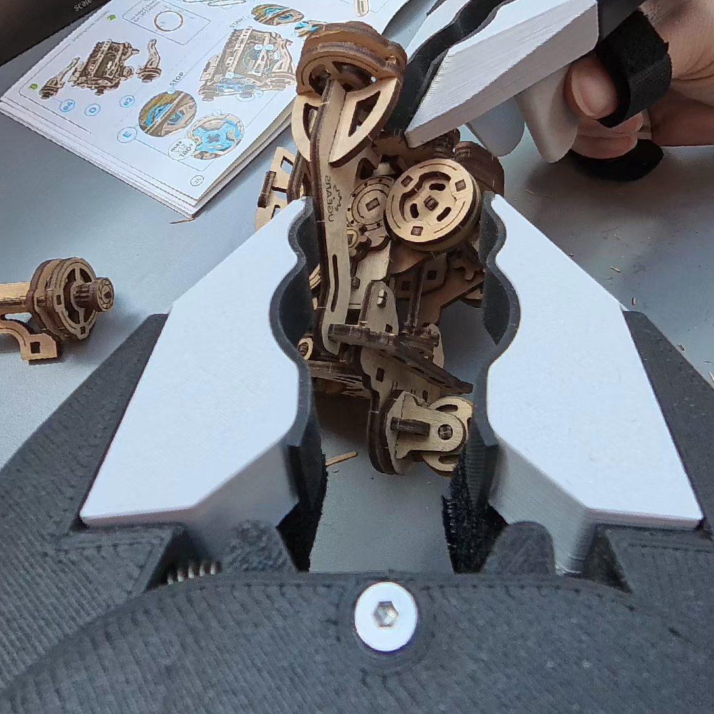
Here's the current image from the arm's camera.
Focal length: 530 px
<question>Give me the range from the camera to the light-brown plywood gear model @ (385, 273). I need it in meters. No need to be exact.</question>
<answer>The range from the camera to the light-brown plywood gear model @ (385, 273) is 0.14 metres.</answer>
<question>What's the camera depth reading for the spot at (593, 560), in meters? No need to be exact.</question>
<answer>From the viewpoint of this photo, the spot at (593, 560) is 0.07 metres away.</answer>
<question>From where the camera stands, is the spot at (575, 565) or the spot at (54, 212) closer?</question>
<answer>Comparing how far the spot at (575, 565) and the spot at (54, 212) are from the camera, the nearer is the spot at (575, 565).</answer>
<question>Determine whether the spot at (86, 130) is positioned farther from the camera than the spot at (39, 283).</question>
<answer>Yes</answer>
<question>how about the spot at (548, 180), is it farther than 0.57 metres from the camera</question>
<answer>No</answer>
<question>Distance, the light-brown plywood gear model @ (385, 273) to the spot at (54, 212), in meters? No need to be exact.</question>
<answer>The straight-line distance between the light-brown plywood gear model @ (385, 273) and the spot at (54, 212) is 0.18 metres.</answer>
